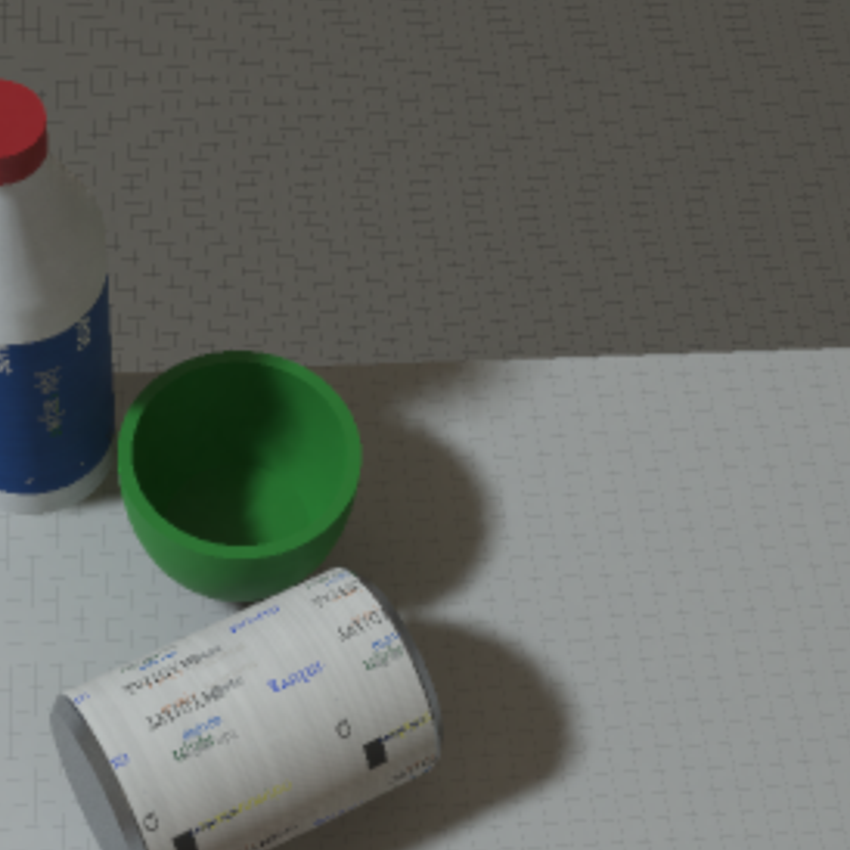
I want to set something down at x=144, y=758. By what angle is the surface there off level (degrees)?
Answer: 11
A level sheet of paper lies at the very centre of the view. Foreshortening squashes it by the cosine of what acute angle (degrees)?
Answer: 33
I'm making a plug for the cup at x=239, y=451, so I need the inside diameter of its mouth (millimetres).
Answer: 73
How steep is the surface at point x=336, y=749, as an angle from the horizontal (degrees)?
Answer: 48
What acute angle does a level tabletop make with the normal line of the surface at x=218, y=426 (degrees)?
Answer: 16
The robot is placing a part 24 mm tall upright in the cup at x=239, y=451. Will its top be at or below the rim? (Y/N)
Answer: Y
